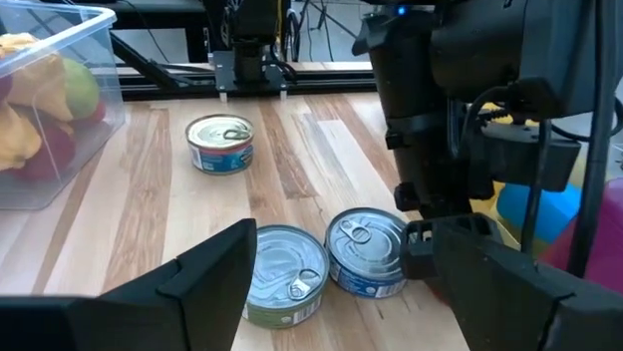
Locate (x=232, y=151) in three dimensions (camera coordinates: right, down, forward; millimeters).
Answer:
(-96, -30, 396)

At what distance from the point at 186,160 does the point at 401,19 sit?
326 millimetres

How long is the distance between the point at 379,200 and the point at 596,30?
0.909ft

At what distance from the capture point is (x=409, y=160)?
22.9 cm

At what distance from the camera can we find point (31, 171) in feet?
1.055

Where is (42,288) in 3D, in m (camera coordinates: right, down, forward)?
(-0.227, 0.095, 0.272)

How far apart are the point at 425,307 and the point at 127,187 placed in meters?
0.346

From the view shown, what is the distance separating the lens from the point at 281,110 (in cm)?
56.9

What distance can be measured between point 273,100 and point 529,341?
570 mm

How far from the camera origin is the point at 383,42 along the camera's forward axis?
0.679 ft

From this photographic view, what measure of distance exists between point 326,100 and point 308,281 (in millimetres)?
420

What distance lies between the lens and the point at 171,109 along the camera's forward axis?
540mm

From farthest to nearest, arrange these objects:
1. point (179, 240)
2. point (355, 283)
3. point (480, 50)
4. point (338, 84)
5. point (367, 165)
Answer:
point (338, 84)
point (367, 165)
point (179, 240)
point (355, 283)
point (480, 50)

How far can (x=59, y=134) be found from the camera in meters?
0.350

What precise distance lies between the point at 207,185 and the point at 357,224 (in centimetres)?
19.0

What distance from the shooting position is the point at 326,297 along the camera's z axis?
0.940 ft

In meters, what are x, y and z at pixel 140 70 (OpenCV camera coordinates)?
(-0.279, -0.172, 0.529)

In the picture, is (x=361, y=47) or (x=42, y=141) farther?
(x=42, y=141)

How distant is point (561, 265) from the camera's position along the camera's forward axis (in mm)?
234

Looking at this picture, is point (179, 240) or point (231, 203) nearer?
point (179, 240)

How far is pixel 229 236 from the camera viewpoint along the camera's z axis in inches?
3.51

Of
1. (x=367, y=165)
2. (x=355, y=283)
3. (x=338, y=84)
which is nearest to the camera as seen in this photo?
(x=355, y=283)

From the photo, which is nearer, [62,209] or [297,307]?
[297,307]
